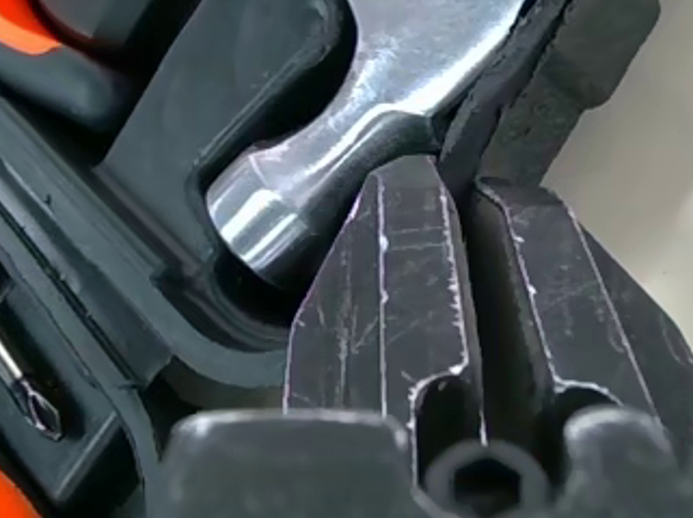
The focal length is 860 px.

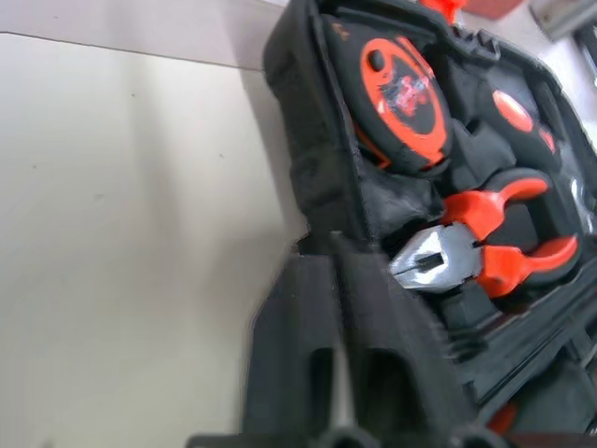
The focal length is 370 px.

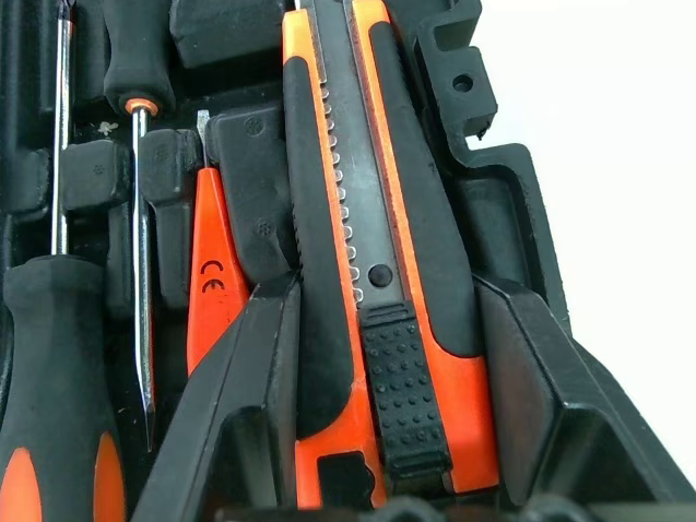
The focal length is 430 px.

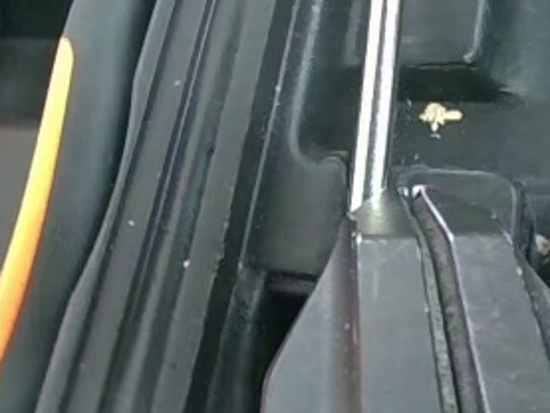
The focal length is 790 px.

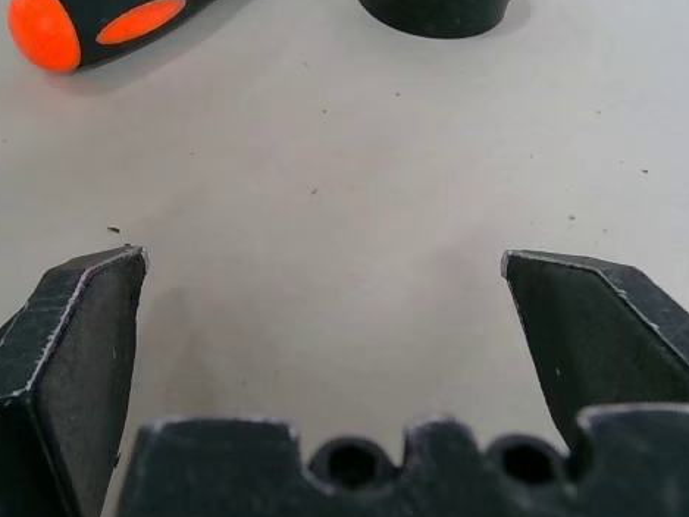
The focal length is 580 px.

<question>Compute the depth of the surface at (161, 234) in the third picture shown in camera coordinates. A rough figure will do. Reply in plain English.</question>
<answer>11 centimetres.</answer>
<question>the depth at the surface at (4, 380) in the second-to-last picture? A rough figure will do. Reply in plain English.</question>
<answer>11 centimetres.</answer>
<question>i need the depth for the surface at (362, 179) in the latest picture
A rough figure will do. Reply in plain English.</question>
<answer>The camera is 14 centimetres from the surface at (362, 179) in the latest picture.</answer>
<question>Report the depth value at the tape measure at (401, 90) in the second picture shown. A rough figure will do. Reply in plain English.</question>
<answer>About 13 centimetres.</answer>
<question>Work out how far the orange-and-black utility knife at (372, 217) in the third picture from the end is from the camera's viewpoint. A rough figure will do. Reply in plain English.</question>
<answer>It's 11 centimetres away.</answer>
